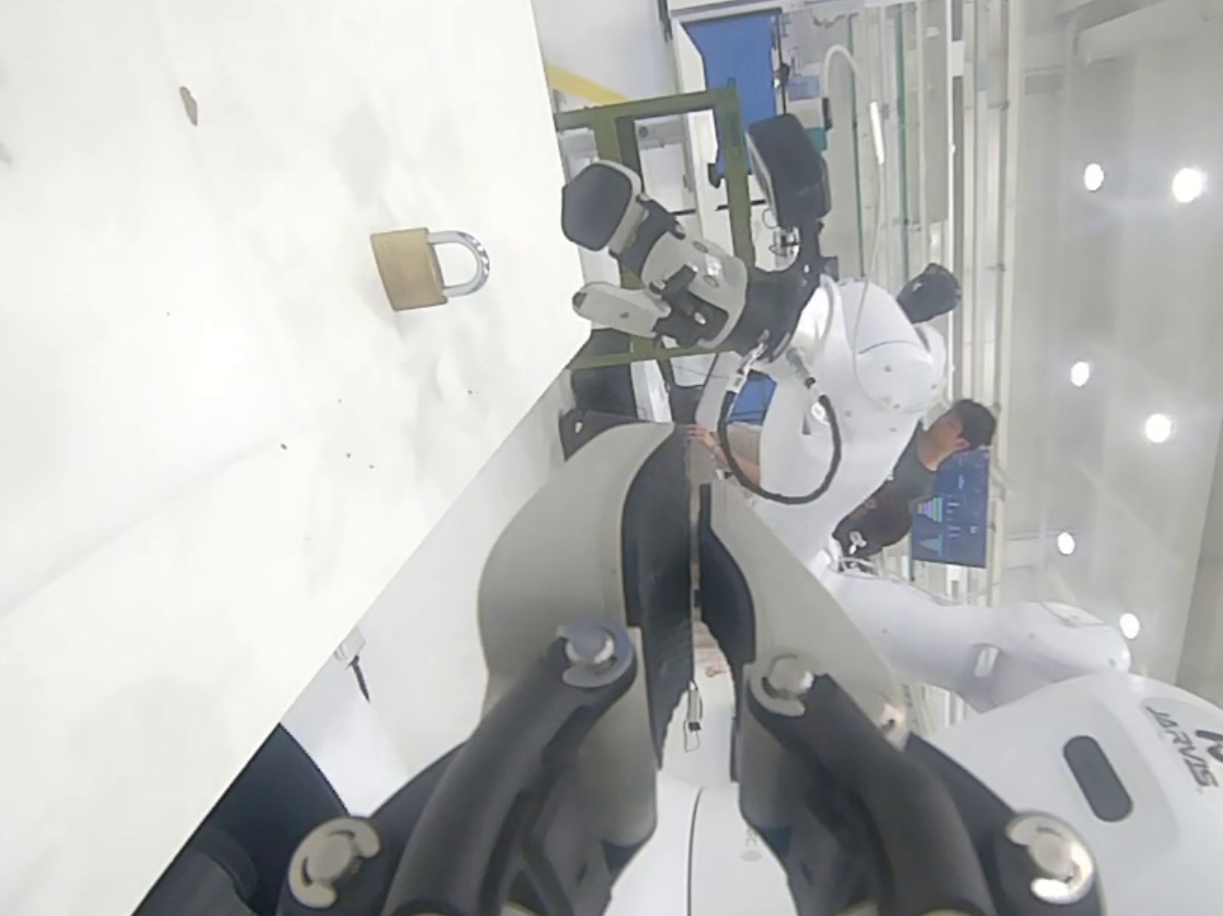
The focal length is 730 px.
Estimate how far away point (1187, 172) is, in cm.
405.1
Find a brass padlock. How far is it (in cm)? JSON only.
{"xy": [408, 254], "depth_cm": 41.5}
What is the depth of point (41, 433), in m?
0.210
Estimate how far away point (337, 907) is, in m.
0.070
